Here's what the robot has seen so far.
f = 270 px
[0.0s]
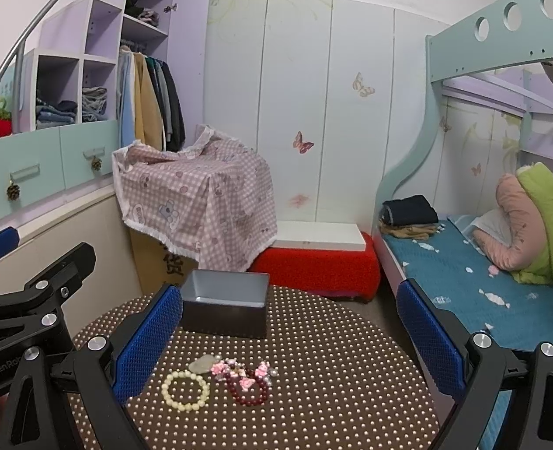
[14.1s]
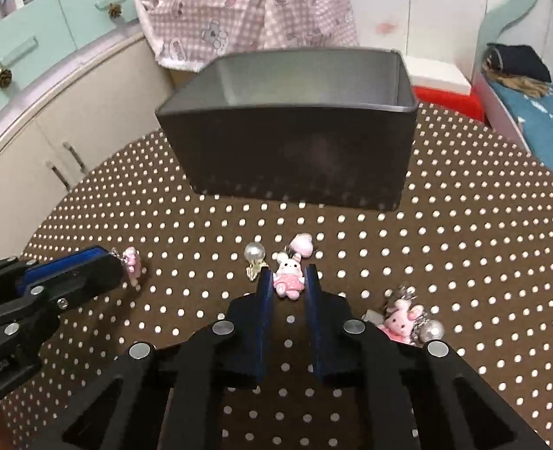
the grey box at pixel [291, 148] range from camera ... 13.4cm
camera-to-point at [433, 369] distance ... 5.5cm
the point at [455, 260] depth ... 12.5cm
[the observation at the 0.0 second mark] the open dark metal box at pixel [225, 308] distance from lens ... 39.0cm
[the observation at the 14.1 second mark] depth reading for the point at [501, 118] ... 73.8cm
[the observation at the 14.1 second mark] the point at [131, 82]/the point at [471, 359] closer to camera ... The point at [471, 359]
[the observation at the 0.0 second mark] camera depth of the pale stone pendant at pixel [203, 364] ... 34.5cm
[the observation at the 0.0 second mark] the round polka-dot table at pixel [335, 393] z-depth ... 31.1cm
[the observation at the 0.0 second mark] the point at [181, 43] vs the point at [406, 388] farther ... The point at [181, 43]
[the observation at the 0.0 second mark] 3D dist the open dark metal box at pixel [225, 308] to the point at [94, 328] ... 26.1cm
